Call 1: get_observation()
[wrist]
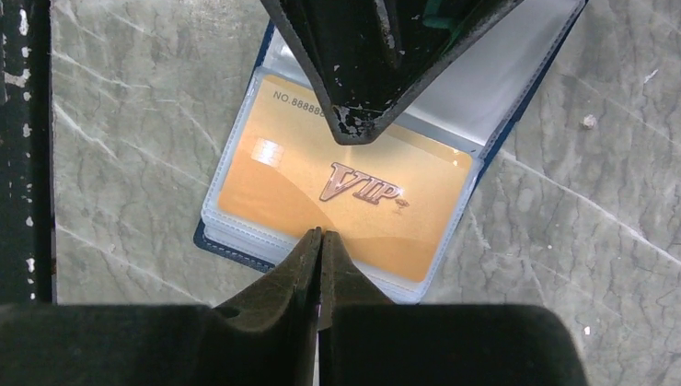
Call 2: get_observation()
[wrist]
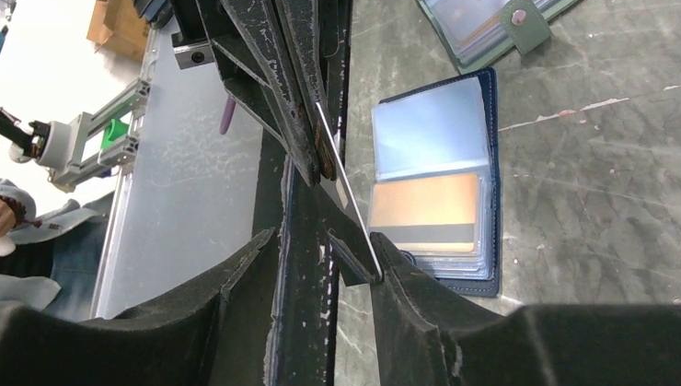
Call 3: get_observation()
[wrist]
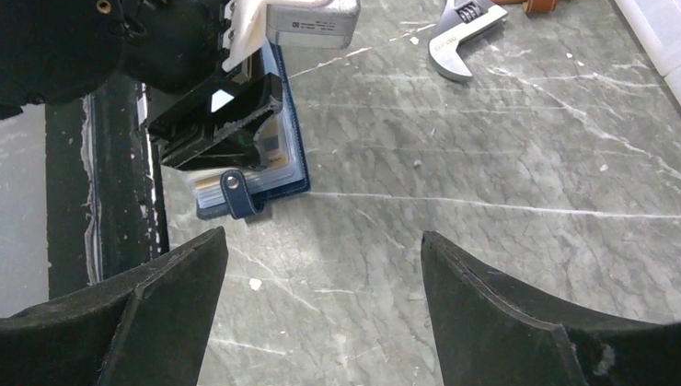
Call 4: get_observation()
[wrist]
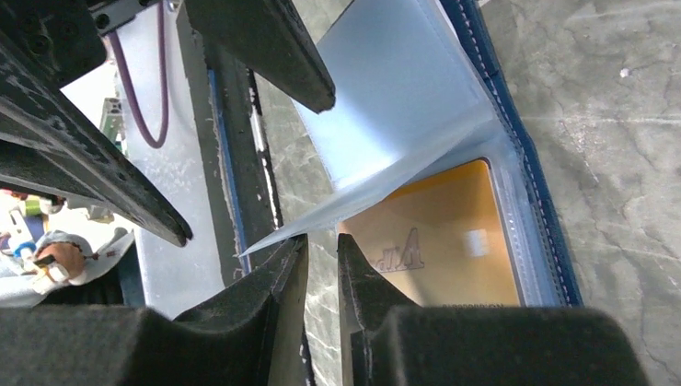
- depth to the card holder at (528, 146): 129 millimetres
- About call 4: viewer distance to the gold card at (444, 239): 146 millimetres
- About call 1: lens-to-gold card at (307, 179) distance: 149 millimetres
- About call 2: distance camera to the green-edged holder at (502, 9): 260 millimetres
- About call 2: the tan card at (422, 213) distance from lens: 287 millimetres
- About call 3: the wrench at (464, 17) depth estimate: 324 millimetres
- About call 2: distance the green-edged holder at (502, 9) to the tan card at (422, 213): 145 millimetres
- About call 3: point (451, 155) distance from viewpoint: 311 millimetres
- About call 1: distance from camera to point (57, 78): 161 millimetres
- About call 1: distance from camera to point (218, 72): 161 millimetres
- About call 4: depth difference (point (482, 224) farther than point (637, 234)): 24 millimetres
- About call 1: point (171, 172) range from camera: 171 millimetres
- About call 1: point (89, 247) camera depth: 179 millimetres
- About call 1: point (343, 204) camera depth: 151 millimetres
